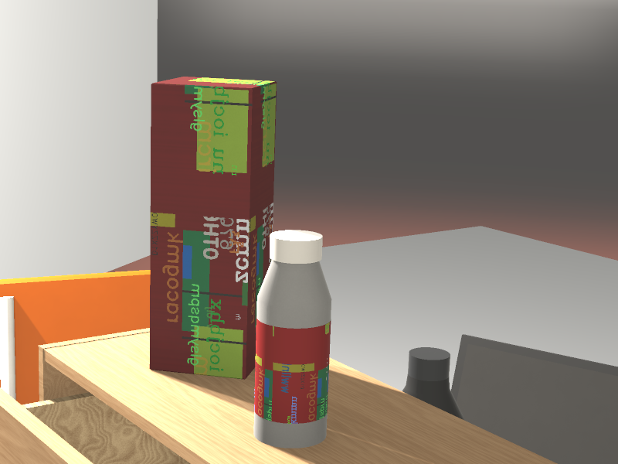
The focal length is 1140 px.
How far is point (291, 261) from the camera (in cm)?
63.8
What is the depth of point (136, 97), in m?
5.77
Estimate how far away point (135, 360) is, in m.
0.80
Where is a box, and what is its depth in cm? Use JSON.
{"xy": [209, 221], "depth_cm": 74.9}
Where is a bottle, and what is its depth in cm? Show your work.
Position in the image: (293, 343)
Opposite edges: (289, 448), (296, 230)
Size in pixels = √((296 − 289)² + (448 − 230)²) = 218 px
Actual size ≈ 12.5 cm
Distance = focal length × actual size / size in pixels = 1140 × 12.5 / 218 = 65.4 cm
